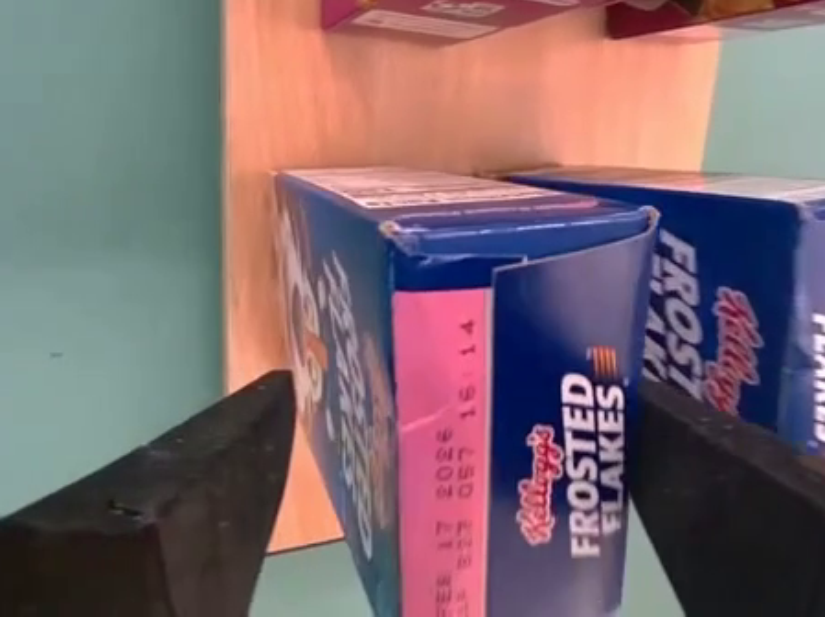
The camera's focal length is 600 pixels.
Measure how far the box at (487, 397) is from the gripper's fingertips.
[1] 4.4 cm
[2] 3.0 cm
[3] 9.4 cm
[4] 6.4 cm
[2]
